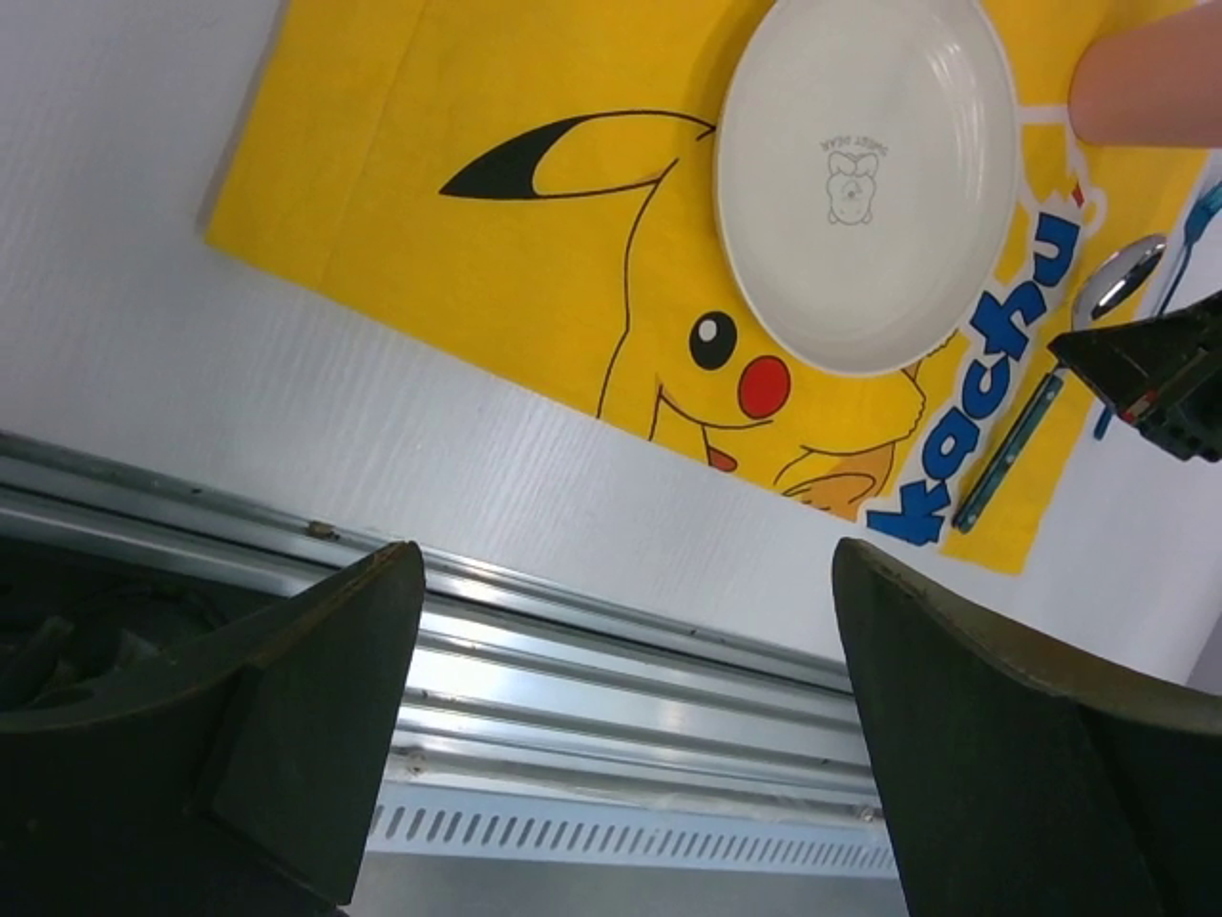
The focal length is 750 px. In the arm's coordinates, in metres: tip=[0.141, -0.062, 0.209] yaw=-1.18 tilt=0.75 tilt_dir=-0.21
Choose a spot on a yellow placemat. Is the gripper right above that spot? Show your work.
Yellow placemat: pixel (482, 172)
Going straight down, the gripper lands at: (414, 393)
Offset right in the image ≈ 0.034 m
Offset up in the image ≈ 0.090 m
Image right, in the arm's axes = (cos(yaw), sin(yaw)) = (cos(-1.18), sin(-1.18)) = (0.381, -0.925)
Image up, in the arm's axes = (-sin(yaw), cos(yaw)) = (0.925, 0.381)
Move = offset right * image right + offset up * image up = 0.034 * (0.381, -0.925) + 0.090 * (0.925, 0.381) = (0.096, 0.003) m
Target = tip + move = (0.141, -0.062) + (0.096, 0.003) = (0.237, -0.059) m
Distance to move = sqrt(0.096^2 + 0.003^2) = 0.096 m
Lined up (within 0.02 m)? 0.096 >= 0.02, so no
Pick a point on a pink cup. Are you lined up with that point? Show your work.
Pink cup: pixel (1148, 85)
Going straight down, the gripper lands at: (414, 393)
Offset right in the image ≈ 0.399 m
Offset up in the image ≈ 0.144 m
Image right, in the arm's axes = (cos(yaw), sin(yaw)) = (cos(-1.18), sin(-1.18)) = (0.381, -0.925)
Image up, in the arm's axes = (-sin(yaw), cos(yaw)) = (0.925, 0.381)
Move = offset right * image right + offset up * image up = 0.399 * (0.381, -0.925) + 0.144 * (0.925, 0.381) = (0.285, -0.314) m
Target = tip + move = (0.141, -0.062) + (0.285, -0.314) = (0.426, -0.376) m
Distance to move = sqrt(0.285^2 + (-0.314)^2) = 0.424 m
Lined up (within 0.02 m)? 0.424 >= 0.02, so no
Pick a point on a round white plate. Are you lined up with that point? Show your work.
Round white plate: pixel (867, 138)
Going straight down, the gripper lands at: (414, 393)
Offset right in the image ≈ 0.239 m
Offset up in the image ≈ 0.113 m
Image right, in the arm's axes = (cos(yaw), sin(yaw)) = (cos(-1.18), sin(-1.18)) = (0.381, -0.925)
Image up, in the arm's axes = (-sin(yaw), cos(yaw)) = (0.925, 0.381)
Move = offset right * image right + offset up * image up = 0.239 * (0.381, -0.925) + 0.113 * (0.925, 0.381) = (0.196, -0.178) m
Target = tip + move = (0.141, -0.062) + (0.196, -0.178) = (0.337, -0.240) m
Distance to move = sqrt(0.196^2 + (-0.178)^2) = 0.265 m
Lined up (within 0.02 m)? 0.265 >= 0.02, so no
